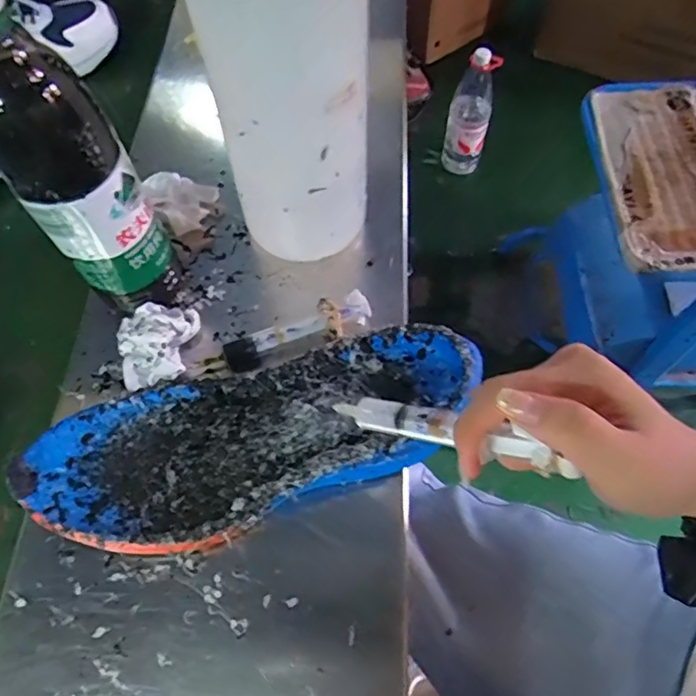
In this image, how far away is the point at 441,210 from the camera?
59.61 inches

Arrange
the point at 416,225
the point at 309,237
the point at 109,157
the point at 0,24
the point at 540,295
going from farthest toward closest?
the point at 416,225 > the point at 540,295 > the point at 309,237 > the point at 109,157 > the point at 0,24

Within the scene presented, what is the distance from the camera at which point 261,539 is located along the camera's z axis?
35.0 centimetres

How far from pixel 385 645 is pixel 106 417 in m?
0.216

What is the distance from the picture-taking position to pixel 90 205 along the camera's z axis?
324 mm

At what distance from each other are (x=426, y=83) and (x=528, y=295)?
0.677 metres

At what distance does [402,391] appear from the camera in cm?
35.9

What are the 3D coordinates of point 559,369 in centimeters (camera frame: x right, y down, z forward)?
(9.3, 1.0, 25.4)

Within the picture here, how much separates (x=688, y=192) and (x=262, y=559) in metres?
0.827

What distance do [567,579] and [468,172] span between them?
1232 millimetres

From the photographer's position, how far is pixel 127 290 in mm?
391

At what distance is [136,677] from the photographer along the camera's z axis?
0.319 m

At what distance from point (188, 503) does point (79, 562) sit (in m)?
0.077

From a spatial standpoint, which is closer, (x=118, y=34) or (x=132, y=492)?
(x=132, y=492)

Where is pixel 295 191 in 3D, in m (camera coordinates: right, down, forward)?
(-0.034, -0.100, 0.370)

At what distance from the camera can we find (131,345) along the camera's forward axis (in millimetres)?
383

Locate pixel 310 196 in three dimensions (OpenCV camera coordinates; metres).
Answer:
(-0.025, -0.098, 0.375)

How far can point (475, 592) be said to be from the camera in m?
0.526

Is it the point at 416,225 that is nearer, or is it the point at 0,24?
the point at 0,24

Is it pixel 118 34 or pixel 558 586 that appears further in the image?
pixel 118 34

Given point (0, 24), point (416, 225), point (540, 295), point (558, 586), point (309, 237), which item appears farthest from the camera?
point (416, 225)

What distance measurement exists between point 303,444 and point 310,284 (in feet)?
0.464

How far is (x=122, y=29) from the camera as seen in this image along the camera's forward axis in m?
0.606
